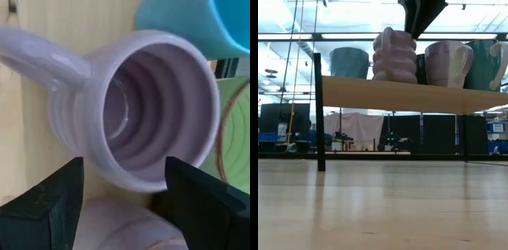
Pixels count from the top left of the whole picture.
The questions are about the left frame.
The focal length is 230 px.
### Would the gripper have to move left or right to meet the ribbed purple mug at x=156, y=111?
right

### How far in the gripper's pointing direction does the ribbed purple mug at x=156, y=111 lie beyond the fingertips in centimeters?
6.3 centimetres

